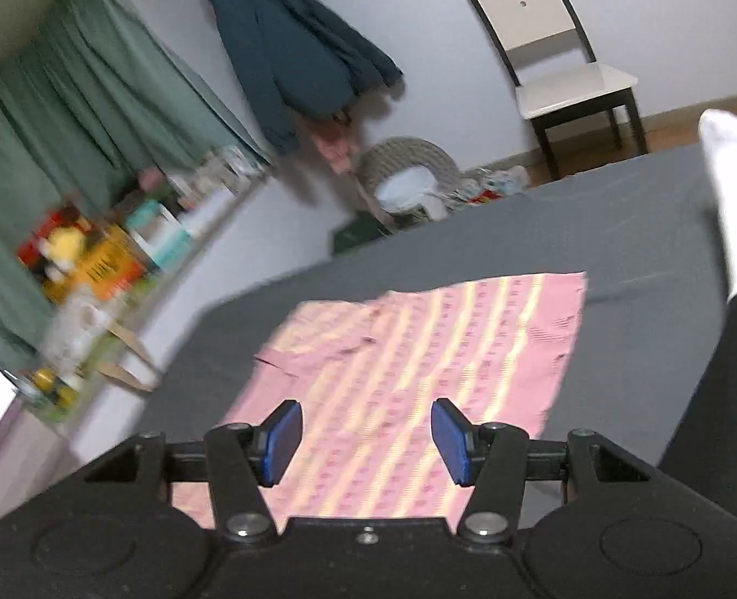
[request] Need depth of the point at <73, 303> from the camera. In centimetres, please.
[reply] 102.6 cm
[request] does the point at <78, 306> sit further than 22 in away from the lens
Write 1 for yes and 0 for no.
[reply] 1
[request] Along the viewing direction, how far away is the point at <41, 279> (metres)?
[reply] 1.180 m
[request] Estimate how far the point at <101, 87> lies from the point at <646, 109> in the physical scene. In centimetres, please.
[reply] 233.4 cm
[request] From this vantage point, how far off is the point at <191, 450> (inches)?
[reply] 3.4 in
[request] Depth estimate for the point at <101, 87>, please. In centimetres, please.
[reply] 129.4 cm
